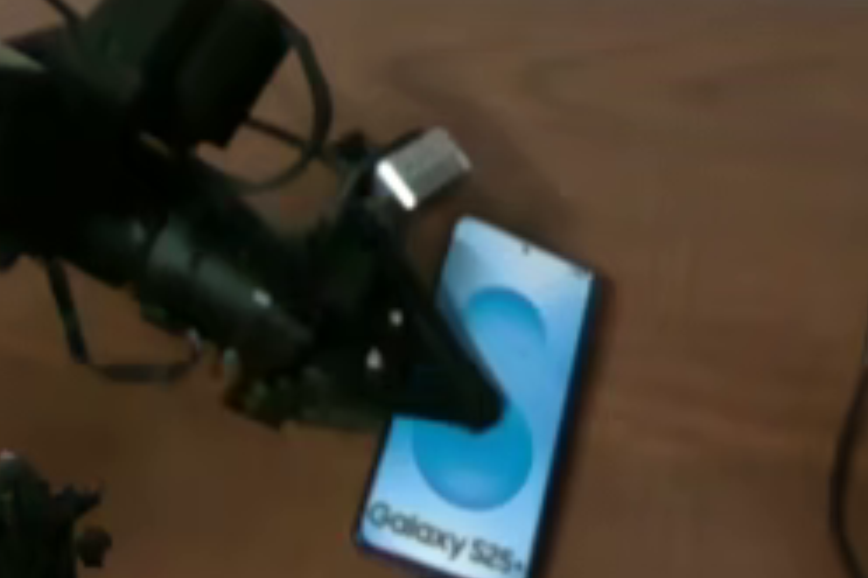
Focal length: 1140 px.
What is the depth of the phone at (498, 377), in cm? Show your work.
True span ~ 14.7 cm
Opposite edges: (437, 571), (539, 251)
Apparent span = sqrt((539 - 437)**2 + (571 - 251)**2) = 336 px
Distance from the camera = focal length * true span / apparent span = 1140 * 14.7 / 336 = 49.9 cm
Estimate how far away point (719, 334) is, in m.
0.553
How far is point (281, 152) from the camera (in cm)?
67.6
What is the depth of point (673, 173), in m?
0.634
